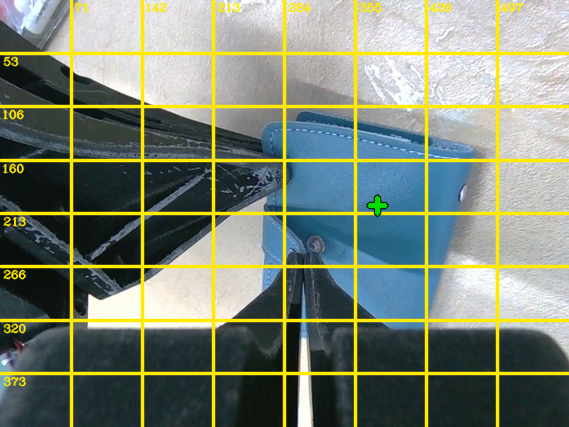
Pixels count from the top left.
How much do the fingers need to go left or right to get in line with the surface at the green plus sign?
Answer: Compared with the fingertips, the surface at the green plus sign sits off to the side by 0.03 m to the right.
